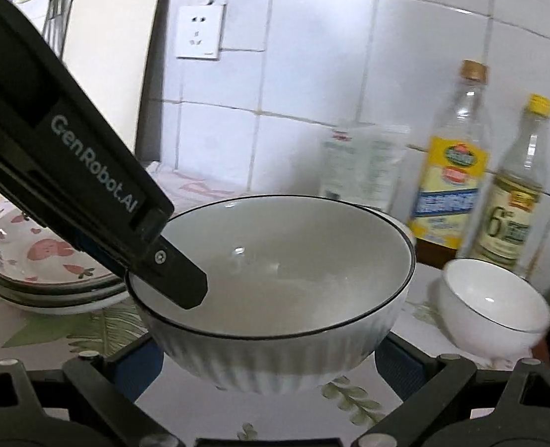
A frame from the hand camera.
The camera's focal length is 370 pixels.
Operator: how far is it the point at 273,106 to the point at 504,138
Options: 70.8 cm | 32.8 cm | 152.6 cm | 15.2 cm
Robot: 32.8 cm
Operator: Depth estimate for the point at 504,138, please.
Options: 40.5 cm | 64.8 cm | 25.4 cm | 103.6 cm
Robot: 40.5 cm
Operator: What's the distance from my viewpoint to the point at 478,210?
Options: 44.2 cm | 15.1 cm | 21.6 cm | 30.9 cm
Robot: 44.2 cm
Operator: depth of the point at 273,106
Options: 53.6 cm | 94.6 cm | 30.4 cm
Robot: 53.6 cm
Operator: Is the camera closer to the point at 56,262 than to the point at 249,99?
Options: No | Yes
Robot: Yes
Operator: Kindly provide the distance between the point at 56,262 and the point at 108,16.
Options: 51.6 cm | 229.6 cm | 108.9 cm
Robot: 51.6 cm
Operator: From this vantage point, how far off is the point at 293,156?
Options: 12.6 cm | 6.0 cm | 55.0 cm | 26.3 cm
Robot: 55.0 cm
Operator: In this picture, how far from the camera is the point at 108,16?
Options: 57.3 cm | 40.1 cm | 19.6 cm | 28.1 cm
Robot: 57.3 cm
